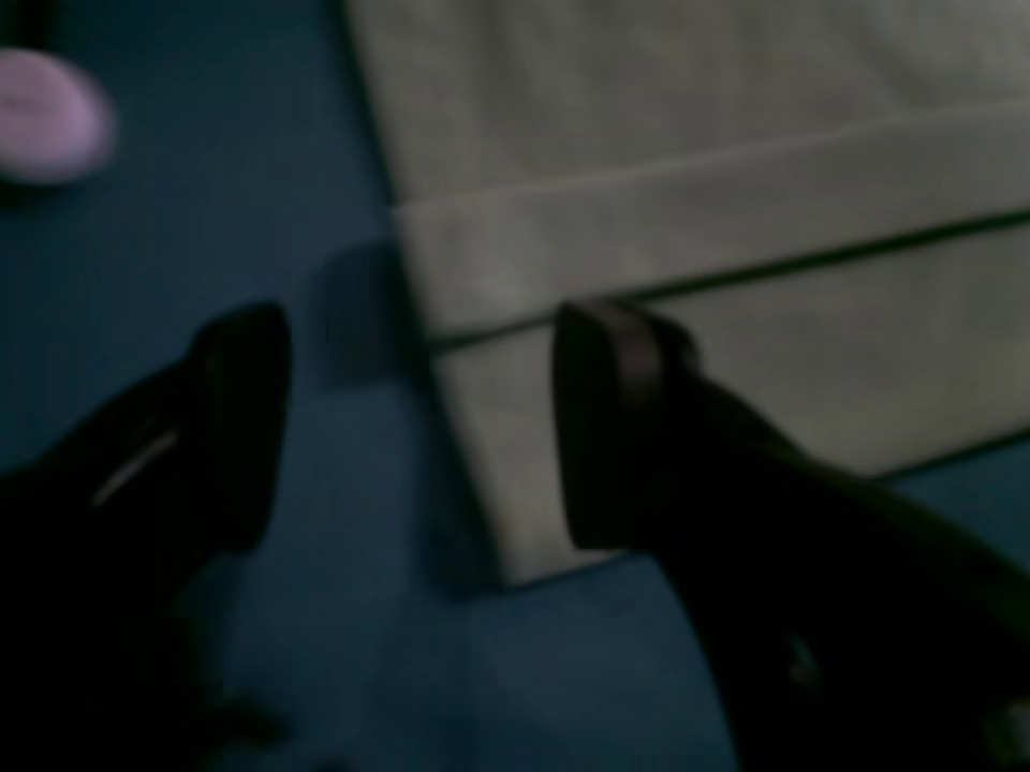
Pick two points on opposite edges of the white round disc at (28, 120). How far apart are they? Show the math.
Physical size ≈ 3.6 cm
Edge pixels: (20, 183), (38, 51)
Size in pixels = √((38 - 20)² + (183 - 51)²) = 133 px
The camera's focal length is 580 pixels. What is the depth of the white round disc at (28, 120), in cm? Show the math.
Distance = focal length × physical size / size in pixels = 580 × 3.6 / 133 = 15.7 cm
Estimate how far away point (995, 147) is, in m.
0.197
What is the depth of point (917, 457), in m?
0.183
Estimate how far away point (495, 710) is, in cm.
16.7
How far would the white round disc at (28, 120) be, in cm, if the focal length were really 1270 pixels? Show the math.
Distance = focal length × physical size / size in pixels = 1270 × 3.6 / 133 = 34.4 cm
